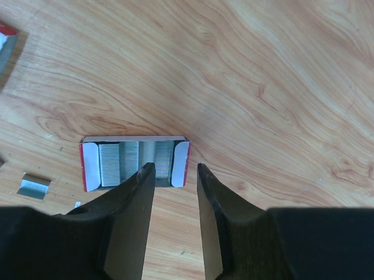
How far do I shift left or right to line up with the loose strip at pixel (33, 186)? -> That's 9.7 centimeters left.
